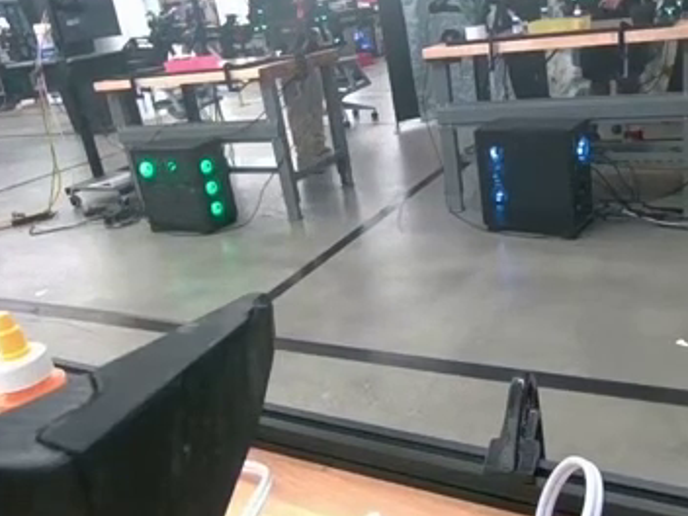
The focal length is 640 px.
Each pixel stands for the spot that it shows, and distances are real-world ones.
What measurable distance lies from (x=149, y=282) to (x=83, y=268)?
468mm

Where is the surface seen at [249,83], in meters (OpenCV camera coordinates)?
(-0.408, -0.777, 2.891)

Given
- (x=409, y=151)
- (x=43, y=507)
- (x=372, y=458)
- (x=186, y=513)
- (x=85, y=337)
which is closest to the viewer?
(x=43, y=507)

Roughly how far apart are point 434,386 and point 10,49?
4.62m

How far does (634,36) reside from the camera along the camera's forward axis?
2.20 metres

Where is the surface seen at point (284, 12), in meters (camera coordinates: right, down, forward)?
(-0.283, -1.203, 3.155)

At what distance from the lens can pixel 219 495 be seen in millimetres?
92

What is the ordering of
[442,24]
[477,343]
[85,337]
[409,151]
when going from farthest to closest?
[409,151]
[442,24]
[85,337]
[477,343]

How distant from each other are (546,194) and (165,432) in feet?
8.93

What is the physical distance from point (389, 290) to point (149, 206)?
5.111ft

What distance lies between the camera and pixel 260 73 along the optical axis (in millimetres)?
2862

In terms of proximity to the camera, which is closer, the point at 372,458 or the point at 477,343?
the point at 372,458

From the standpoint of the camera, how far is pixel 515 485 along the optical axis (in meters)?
0.33

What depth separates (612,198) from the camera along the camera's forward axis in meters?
2.94

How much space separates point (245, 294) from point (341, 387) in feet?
2.56

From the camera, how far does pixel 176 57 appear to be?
311.2cm

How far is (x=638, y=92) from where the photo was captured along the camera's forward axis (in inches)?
107.60

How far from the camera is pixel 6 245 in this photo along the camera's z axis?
3.59 metres

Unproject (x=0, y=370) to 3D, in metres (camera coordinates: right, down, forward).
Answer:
(-0.180, 0.059, 0.374)

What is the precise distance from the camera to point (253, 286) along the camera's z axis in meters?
2.58

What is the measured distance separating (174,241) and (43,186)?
5.449ft

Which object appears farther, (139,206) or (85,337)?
(139,206)

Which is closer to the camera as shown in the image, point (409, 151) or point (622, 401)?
point (622, 401)
